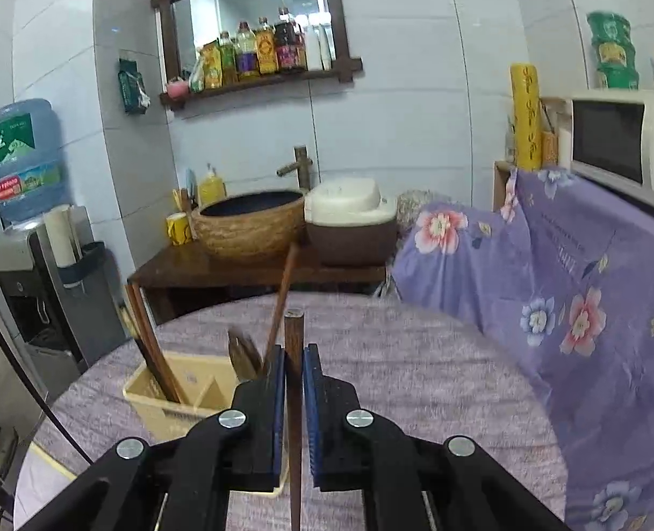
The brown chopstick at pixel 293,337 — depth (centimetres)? 12.4 cm
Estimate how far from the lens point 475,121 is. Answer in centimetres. 107.2 cm
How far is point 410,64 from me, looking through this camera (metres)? 1.010 m
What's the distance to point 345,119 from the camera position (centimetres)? 111.5 cm
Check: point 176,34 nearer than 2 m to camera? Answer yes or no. Yes
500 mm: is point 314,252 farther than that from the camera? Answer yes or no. Yes
